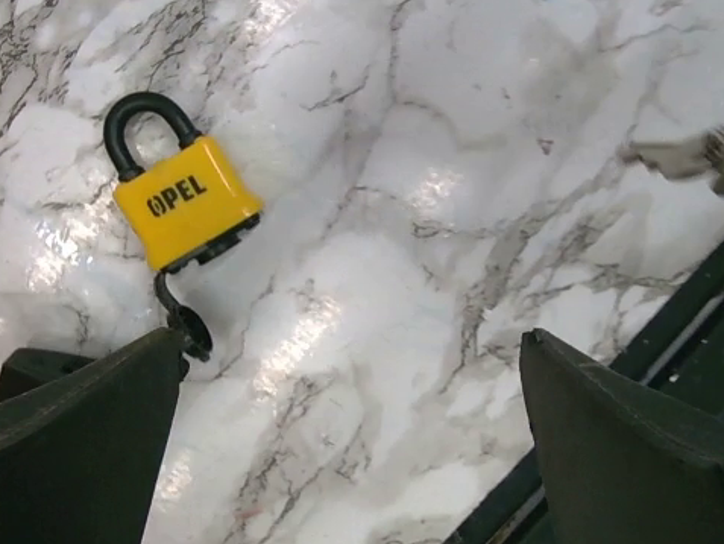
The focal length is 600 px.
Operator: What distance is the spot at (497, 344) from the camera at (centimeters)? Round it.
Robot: 29 centimeters from the camera.
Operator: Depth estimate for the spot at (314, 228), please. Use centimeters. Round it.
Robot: Looks like 26 centimeters.
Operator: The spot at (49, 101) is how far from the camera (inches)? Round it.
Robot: It's about 9 inches away.
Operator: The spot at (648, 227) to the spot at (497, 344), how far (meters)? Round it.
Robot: Just about 0.10 meters.
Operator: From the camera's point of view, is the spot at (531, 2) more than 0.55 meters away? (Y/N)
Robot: N
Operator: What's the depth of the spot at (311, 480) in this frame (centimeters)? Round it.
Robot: Looks like 28 centimeters.
